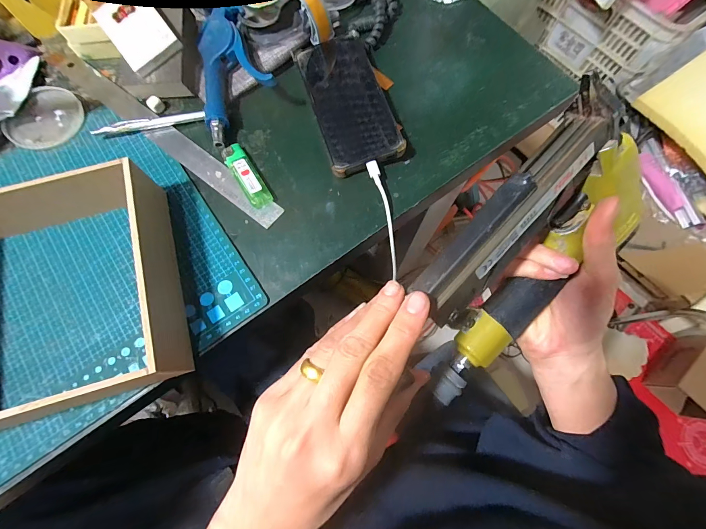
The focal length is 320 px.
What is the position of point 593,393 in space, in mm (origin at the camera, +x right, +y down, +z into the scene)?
(196, 105, 260)

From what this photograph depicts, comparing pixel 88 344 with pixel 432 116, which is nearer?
pixel 88 344

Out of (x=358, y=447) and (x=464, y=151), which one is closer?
(x=358, y=447)

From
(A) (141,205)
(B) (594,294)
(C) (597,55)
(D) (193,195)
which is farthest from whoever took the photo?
(C) (597,55)

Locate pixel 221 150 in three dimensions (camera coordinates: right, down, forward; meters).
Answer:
(-0.135, -0.117, 0.326)

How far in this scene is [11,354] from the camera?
0.28 metres

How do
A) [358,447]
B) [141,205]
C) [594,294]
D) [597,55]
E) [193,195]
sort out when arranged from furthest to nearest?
[597,55]
[193,195]
[141,205]
[594,294]
[358,447]

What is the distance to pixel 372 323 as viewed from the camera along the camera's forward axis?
0.545 feet

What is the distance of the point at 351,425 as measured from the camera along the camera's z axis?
0.15 m

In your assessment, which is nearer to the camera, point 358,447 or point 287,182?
point 358,447

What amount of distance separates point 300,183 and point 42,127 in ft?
0.93

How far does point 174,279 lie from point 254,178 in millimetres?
122

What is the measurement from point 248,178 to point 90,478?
522 mm

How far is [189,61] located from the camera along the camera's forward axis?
344 millimetres

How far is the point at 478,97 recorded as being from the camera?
1.202ft

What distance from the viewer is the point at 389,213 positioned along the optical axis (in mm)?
314

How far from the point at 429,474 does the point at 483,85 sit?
0.44 meters

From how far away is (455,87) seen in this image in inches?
14.53

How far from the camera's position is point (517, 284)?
9.24 inches

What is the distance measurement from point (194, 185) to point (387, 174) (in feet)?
0.65

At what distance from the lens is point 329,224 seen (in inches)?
12.47

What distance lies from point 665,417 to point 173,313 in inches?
50.47

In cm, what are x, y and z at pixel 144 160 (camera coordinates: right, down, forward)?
(-21.7, -10.9, 33.2)
